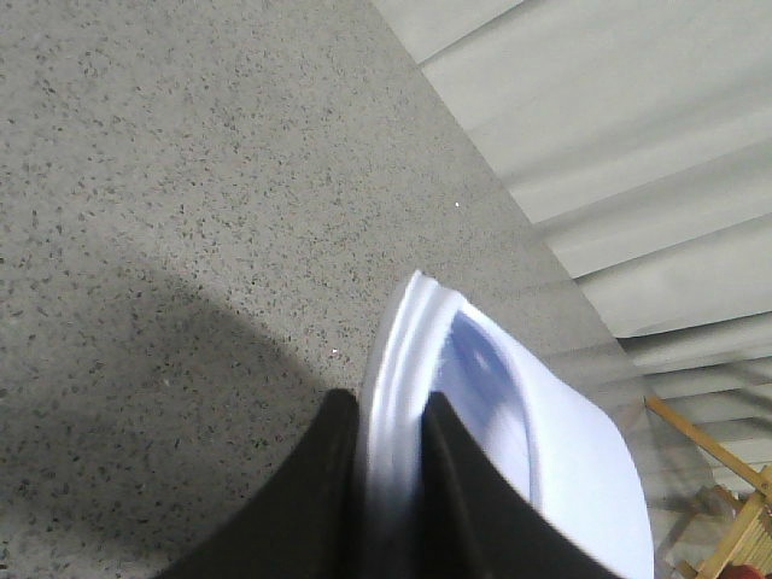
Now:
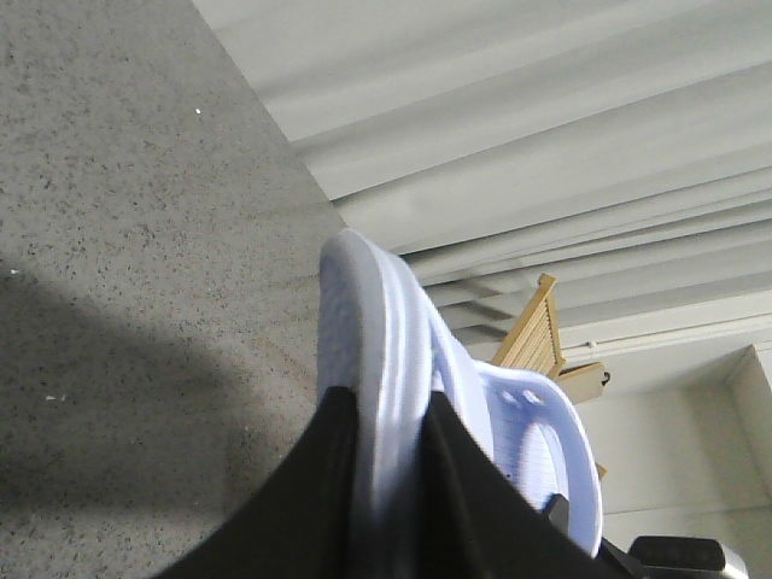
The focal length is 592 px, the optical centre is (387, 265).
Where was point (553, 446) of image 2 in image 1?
out of view
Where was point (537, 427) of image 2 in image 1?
out of view
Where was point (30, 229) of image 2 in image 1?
[344, 315]
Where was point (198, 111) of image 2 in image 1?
[457, 204]
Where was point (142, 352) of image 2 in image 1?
hidden
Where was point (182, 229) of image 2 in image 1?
hidden
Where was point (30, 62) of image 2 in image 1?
[341, 180]
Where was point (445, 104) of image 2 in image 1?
[702, 174]
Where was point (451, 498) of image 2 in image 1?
on the gripper
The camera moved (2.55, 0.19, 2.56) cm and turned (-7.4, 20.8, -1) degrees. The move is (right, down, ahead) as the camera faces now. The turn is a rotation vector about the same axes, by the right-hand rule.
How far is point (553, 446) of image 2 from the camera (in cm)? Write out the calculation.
Match in image 1: out of view, so can't triangulate
Estimated depth ~ 30.5 cm
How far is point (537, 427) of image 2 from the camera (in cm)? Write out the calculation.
Match in image 1: out of view, so can't triangulate
Estimated depth ~ 29.4 cm
